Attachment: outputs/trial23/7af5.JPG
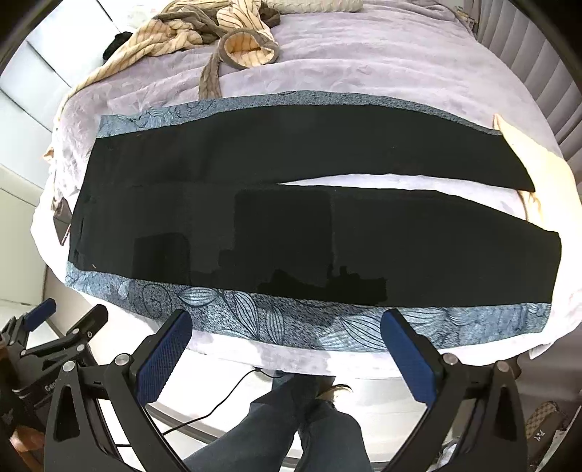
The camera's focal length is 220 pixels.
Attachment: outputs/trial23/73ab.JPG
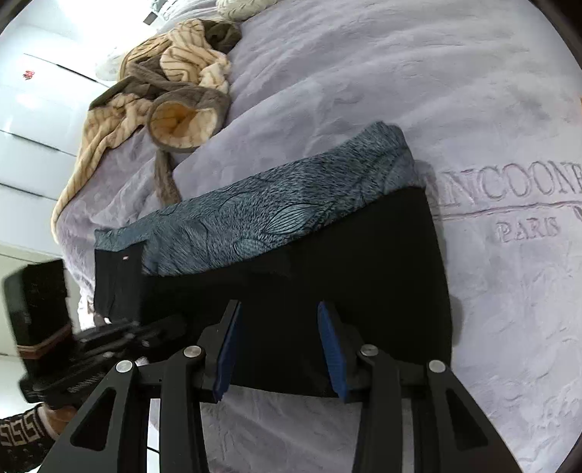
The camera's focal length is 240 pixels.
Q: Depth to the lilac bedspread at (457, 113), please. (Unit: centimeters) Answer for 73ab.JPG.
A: 13.0
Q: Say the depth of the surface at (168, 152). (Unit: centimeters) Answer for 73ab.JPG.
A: 31.1
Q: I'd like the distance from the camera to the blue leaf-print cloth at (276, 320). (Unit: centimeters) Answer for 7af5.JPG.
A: 20.2
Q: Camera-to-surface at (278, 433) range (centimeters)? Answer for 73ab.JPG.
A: 15.2
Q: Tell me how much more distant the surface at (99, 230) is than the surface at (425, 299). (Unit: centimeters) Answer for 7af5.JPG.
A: 11.0
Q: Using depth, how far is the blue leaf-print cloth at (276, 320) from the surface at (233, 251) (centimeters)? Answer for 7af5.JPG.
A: 8.5
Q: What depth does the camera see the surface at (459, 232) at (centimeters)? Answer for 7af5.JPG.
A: 17.5
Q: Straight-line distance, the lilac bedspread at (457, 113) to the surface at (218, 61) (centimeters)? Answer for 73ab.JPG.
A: 43.1
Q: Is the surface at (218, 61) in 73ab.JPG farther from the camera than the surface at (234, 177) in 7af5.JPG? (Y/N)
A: Y.
